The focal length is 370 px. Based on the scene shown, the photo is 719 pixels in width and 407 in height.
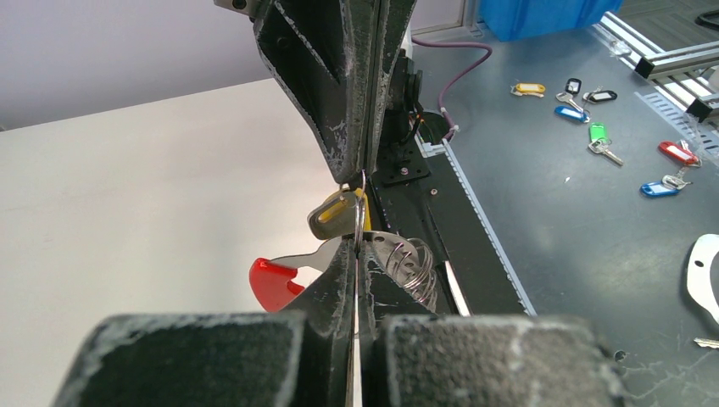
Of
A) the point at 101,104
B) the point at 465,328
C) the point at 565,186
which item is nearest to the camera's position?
the point at 465,328

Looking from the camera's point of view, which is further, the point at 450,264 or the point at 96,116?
the point at 96,116

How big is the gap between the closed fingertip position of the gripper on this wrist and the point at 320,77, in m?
0.072

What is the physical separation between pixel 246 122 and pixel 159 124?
16.9 centimetres

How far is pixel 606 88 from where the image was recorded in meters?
0.614

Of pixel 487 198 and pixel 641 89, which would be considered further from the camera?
pixel 641 89

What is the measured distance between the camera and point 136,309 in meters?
0.447

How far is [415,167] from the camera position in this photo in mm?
533

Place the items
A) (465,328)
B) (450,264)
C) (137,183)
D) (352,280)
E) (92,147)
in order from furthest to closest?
(92,147)
(137,183)
(450,264)
(352,280)
(465,328)

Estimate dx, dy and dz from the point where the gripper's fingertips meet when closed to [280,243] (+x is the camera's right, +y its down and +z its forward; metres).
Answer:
(-0.107, 0.034, 0.339)

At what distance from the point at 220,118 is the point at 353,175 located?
1.968 ft

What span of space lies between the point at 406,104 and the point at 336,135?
0.369 meters

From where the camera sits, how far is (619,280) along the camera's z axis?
40.9 cm

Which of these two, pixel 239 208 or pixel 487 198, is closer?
pixel 487 198

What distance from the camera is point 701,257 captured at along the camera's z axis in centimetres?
41.2

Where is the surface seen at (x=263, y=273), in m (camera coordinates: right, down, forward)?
(-0.045, 0.031, 0.165)

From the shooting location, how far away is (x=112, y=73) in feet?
2.346

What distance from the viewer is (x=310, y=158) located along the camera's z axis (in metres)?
0.581

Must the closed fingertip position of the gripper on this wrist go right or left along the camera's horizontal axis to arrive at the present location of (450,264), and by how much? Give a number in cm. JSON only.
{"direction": "right", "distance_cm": 10.9}

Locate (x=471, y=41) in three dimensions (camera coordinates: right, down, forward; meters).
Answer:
(0.226, -0.333, 0.740)

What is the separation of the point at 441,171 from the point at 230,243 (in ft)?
1.028

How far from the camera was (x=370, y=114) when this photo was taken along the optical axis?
0.137 m

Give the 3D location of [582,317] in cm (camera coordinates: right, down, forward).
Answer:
(23.7, 12.1, 38.8)

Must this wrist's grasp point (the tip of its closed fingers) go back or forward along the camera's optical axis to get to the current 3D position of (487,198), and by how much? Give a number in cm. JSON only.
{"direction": "forward", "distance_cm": 34.7}

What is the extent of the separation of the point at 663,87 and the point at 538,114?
224 mm

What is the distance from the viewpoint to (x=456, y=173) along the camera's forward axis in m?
0.528

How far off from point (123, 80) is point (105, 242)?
391 mm
